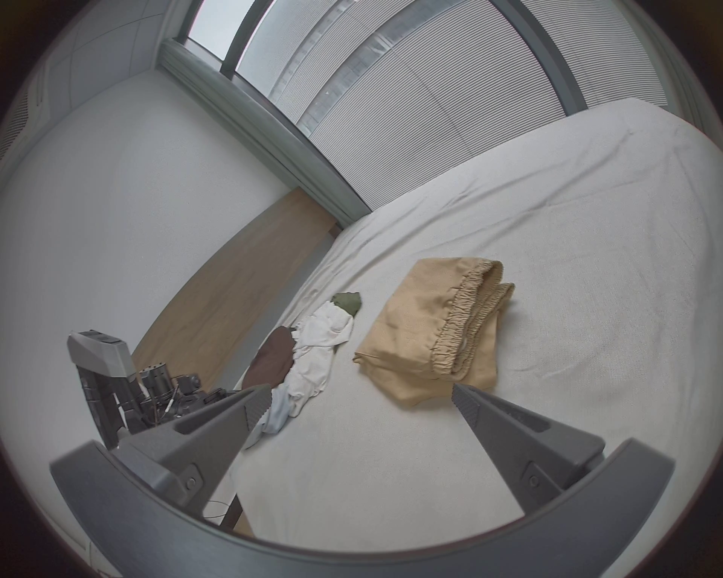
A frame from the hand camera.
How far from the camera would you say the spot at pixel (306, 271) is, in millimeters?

about 1214 millimeters

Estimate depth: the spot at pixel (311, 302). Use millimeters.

about 797 millimeters

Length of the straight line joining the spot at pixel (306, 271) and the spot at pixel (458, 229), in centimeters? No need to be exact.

about 97 centimeters

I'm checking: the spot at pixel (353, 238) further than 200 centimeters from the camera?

no

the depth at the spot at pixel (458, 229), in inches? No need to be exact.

about 17 inches

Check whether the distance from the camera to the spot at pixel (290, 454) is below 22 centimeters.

no

